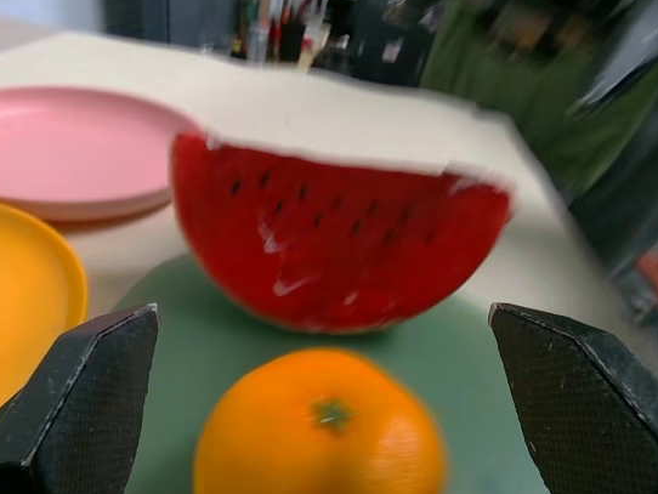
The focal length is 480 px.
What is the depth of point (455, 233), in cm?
21.0
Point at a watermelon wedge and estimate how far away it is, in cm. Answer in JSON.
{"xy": [335, 247], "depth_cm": 21.5}
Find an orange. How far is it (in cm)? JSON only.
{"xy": [318, 470], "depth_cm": 11.3}
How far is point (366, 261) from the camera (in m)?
0.215
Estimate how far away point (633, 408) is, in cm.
6.1
